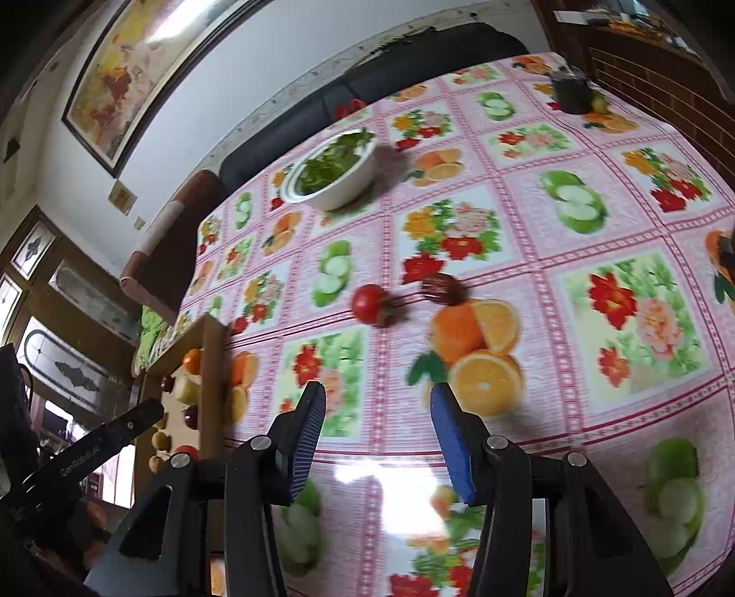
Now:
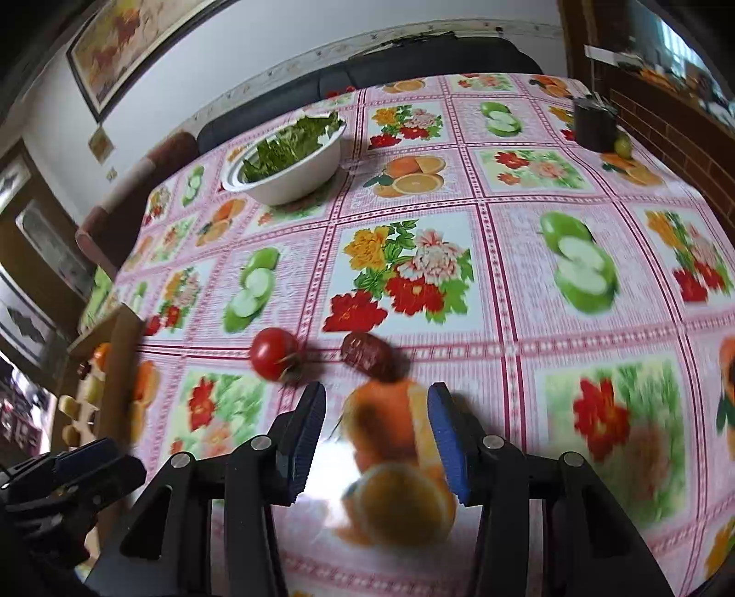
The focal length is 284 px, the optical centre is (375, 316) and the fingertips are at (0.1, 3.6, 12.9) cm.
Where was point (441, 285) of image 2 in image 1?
[479, 236]
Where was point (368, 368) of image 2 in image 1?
[442, 294]
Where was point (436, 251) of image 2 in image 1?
[470, 215]
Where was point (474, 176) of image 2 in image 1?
[485, 157]
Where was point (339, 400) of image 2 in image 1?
[425, 324]
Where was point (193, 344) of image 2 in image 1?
[287, 325]
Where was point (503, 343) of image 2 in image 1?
[530, 263]
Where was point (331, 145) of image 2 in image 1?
[371, 153]
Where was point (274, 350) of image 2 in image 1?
[372, 299]
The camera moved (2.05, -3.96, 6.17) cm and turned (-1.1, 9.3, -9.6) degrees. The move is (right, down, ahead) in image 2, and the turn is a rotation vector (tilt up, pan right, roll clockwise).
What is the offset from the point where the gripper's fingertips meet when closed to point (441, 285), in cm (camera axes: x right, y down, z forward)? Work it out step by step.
Same point in image 1: (479, 236)
Lens distortion: too large to triangulate
Depth ≈ 16.9 cm
Right of the camera = (x − centre x) × depth / focal length = (441 − 375) × 16.9 / 284 = 3.9 cm
Down from the camera = (y − centre y) × depth / focal length = (285 − 316) × 16.9 / 284 = -1.8 cm
From the fingertips = (right, down, depth) − fingertips = (3.9, -1.8, 16.9) − (0.1, 3.6, 12.9) = (3.8, -5.4, 4.0) cm
If I closed now, would that point be between the fingertips? no
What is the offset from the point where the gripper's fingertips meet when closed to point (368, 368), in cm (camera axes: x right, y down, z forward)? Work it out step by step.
Same point in image 1: (442, 294)
Lens distortion: small
With the camera's turn undone = (442, 294) rotated by (1.1, -9.3, 9.6) degrees = (398, 297)
Shift in y = 297 − 368 = -71 px
Pixels from centre = 297 − 316 = -19 px
Depth = (focal length × move down − pixels from centre × move ahead) / shift = (284 × (-3.96) − (-19) × 6.17) / (-71) = (-1124.64 − (-117.23)) / (-71) = -1007.41 / (-71) = 14.2 cm
Right of the camera = (x − centre x) × depth / focal length = (368 − 375) × 14.2 / 284 = -0.3 cm
Down from the camera = (y − centre y) × depth / focal length = (368 − 316) × 14.2 / 284 = 2.6 cm
From the fingertips = (right, down, depth) − fingertips = (-0.3, 2.6, 14.2) − (0.1, 3.6, 12.9) = (-0.4, -1.0, 1.3) cm
If I closed now, would that point be between the fingertips? maybe
